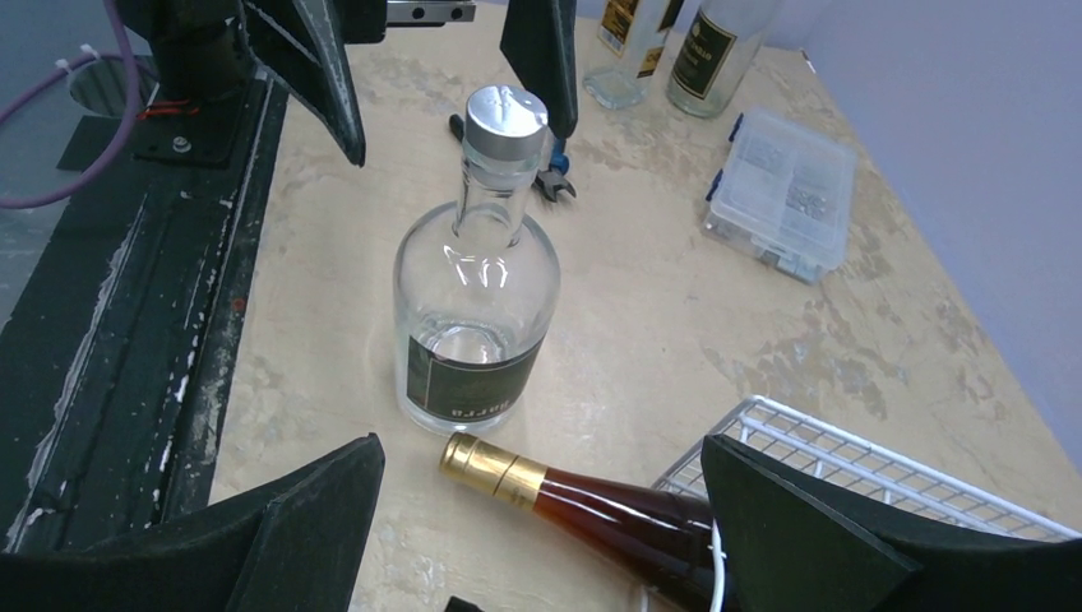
**Question:** Any idea how wide the silver cap is in cm?
**Answer:** 3.2 cm.

**Question:** So how far away from us is the silver cap in this picture in cm?
**Answer:** 22.0 cm.

**Question:** Estimate the camera's range to the amber bottle. I need it in cm.
**Answer:** 31.8 cm.

